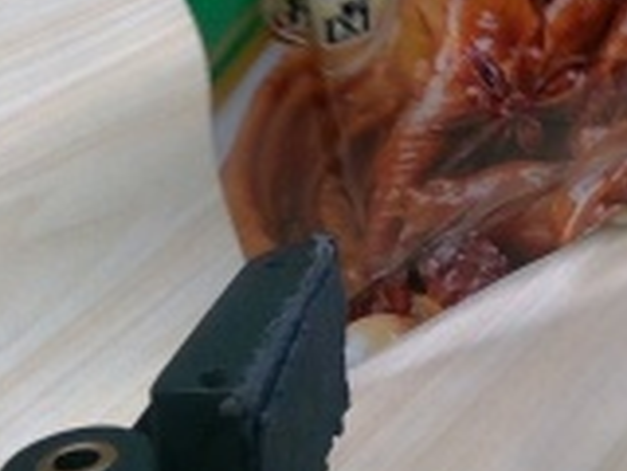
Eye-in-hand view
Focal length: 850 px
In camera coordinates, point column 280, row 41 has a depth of 149 millimeters.
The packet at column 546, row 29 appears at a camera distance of 169 millimeters.
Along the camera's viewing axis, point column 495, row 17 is 162 millimeters out.
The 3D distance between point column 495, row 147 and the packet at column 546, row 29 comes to 27 millimeters.
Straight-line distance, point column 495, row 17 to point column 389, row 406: 87 millimeters.
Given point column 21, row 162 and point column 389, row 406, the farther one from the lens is point column 21, row 162.
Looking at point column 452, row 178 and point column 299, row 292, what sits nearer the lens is point column 299, row 292.
